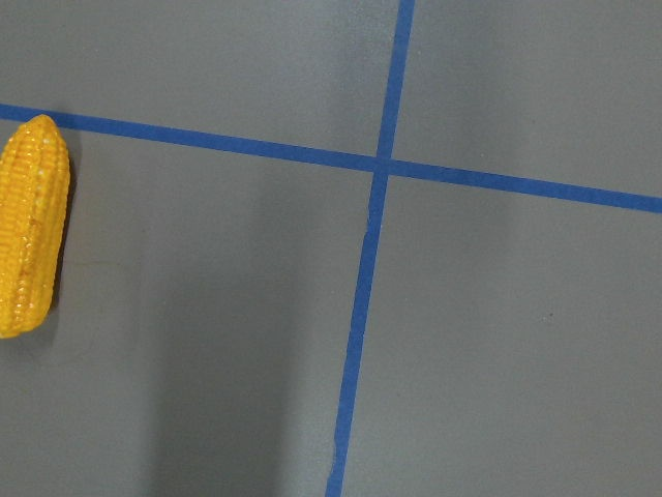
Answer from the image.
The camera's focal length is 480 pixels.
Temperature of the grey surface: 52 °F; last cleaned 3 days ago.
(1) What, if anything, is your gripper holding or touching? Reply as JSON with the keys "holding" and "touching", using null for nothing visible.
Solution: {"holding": null, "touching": null}
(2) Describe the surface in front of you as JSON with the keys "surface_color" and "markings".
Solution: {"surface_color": "grey", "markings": "crossing blue lines"}
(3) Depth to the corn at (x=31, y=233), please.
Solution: 11.1 in
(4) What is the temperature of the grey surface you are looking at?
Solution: 52 °F
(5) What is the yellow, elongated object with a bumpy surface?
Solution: An ear of corn
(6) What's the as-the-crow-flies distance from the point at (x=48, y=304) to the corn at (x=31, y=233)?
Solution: 1.9 in
